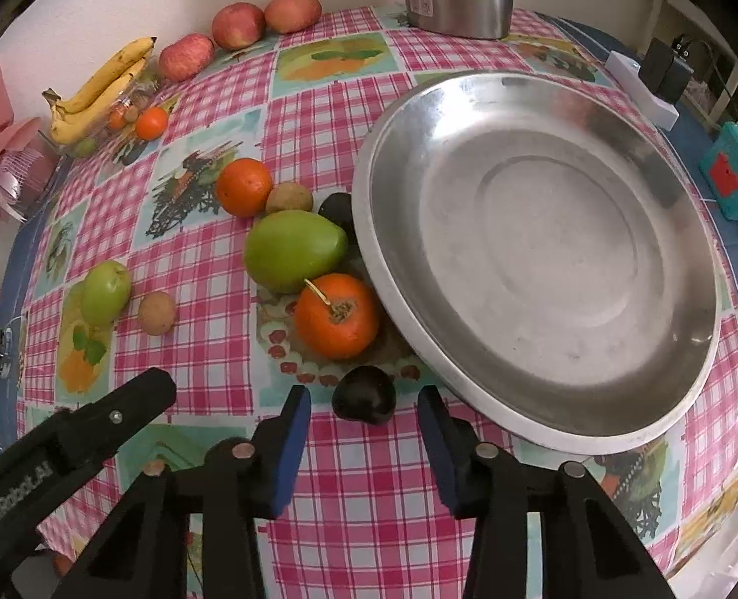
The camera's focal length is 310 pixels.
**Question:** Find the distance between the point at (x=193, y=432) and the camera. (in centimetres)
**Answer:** 13.6

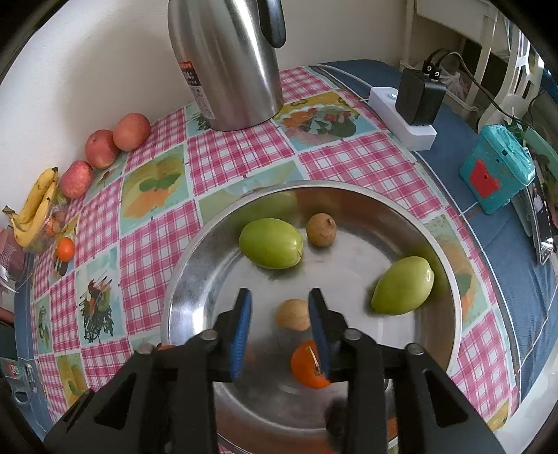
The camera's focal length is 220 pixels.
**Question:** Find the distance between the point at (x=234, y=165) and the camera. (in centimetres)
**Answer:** 22.7

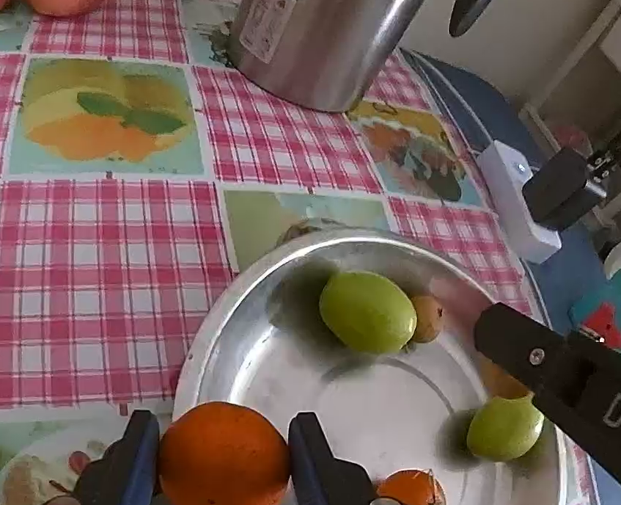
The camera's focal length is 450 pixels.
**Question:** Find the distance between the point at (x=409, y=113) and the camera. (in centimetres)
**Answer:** 40.1

